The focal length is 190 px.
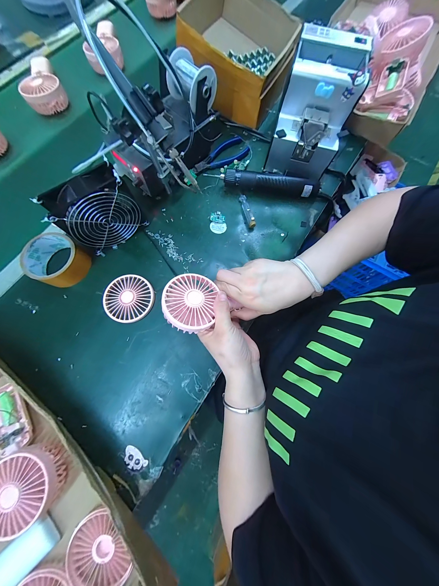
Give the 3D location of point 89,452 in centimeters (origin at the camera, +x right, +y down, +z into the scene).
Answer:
(-19.8, 24.1, 28.4)

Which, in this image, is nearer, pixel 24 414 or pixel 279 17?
pixel 24 414

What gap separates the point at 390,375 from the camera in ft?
0.557

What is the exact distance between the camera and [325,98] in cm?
31.9

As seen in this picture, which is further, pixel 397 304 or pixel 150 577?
pixel 150 577

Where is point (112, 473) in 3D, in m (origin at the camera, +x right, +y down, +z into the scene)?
(-0.161, 0.272, 0.282)

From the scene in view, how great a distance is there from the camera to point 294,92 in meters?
0.329

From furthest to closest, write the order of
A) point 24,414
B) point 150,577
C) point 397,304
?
point 24,414, point 150,577, point 397,304

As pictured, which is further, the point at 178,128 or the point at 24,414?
the point at 178,128

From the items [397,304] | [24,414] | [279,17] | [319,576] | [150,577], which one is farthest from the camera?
[279,17]

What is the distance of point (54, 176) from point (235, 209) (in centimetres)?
49.3

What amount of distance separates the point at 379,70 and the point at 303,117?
11.95 inches

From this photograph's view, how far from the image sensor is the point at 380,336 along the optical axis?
0.644 ft

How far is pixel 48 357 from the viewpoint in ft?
1.056

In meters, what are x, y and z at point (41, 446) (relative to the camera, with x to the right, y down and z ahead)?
(-0.259, 0.224, 0.273)

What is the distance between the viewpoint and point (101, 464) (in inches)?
11.19

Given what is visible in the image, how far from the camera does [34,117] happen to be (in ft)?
1.498

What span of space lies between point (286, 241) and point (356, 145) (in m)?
0.321

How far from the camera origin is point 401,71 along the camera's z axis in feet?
1.286

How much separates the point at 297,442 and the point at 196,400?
0.172 m

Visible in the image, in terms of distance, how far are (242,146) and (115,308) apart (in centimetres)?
45.1

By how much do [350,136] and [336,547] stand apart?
26.41 inches

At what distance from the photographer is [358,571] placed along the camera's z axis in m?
0.119
